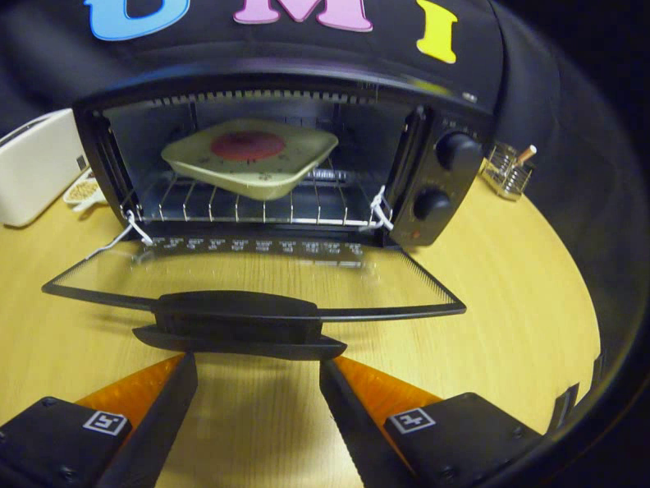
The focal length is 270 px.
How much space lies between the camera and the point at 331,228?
26.5 centimetres

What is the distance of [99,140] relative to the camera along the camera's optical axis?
13.6 cm

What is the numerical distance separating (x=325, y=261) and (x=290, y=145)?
0.133 metres

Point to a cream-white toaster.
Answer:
[29, 166]

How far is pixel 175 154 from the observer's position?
20.2 cm

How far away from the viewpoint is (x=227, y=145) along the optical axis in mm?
229

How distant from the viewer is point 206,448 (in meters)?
0.115

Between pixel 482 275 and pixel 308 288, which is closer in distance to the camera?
pixel 308 288

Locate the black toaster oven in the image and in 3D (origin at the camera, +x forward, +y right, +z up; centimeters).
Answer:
(446, 184), at (21.3, 10.9, 5.8)

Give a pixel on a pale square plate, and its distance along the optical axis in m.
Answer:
(254, 163), 0.212 m

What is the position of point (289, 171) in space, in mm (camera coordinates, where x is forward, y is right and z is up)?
(211, -27, 68)

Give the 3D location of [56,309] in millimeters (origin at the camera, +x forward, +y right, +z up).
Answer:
(155, -256, -74)

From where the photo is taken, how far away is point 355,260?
26.8 centimetres

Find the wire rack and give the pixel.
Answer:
(225, 207)

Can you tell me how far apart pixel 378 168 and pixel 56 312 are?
0.358m

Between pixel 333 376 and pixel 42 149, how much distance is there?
1.748 ft

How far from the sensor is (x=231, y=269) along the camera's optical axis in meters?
0.235

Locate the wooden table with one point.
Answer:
(512, 299)

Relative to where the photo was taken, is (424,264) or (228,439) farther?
(424,264)

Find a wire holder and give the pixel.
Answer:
(508, 169)

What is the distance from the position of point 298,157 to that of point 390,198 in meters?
0.090

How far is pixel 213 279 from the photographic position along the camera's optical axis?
0.730 ft

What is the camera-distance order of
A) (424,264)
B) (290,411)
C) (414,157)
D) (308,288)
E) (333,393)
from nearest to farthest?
(333,393) < (290,411) < (414,157) < (308,288) < (424,264)
